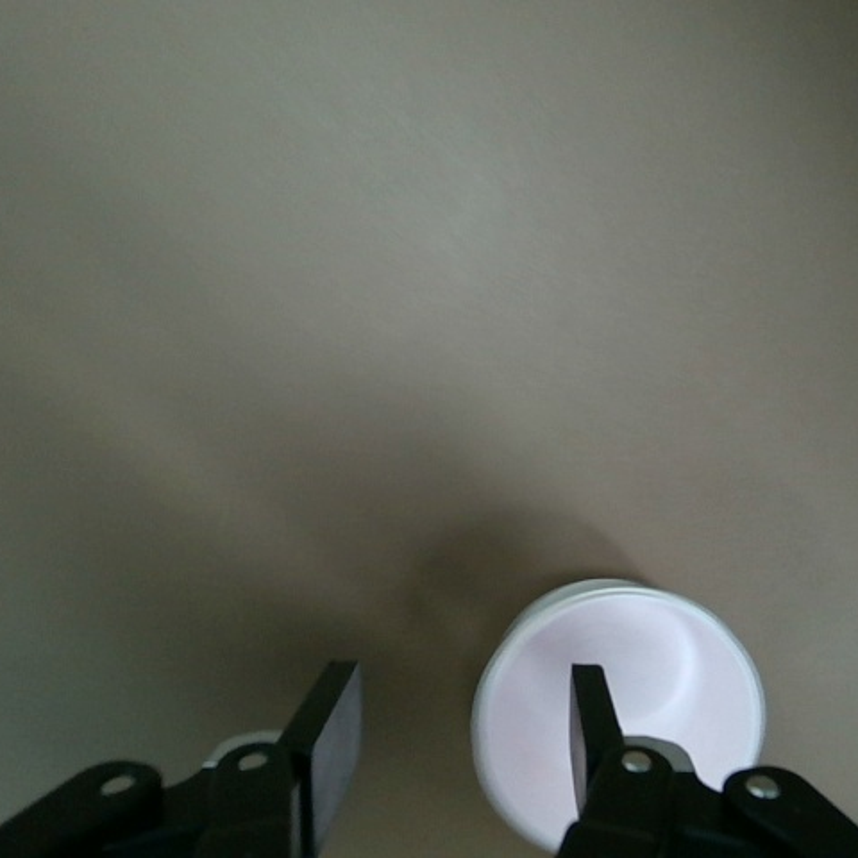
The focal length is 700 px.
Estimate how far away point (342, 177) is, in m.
0.296
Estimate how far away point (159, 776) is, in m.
0.113
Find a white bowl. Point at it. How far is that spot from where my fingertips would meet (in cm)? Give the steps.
Where the fingertips would meet: at (464, 698), depth ≈ 16.4 cm
White bowl: at (683, 680), depth ≈ 31.7 cm
Forward = object depth - fingertip depth = 31.7 - 16.4 = 15.3 cm
Right of the fingertips ≈ 9.1 cm
Down from the fingertips ≈ 4.9 cm
Distance = sqrt(forward^2 + right^2 + down^2) = sqrt(15.3^2 + 9.1^2 + 4.9^2) = 18.5 cm
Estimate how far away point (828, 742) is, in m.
0.346
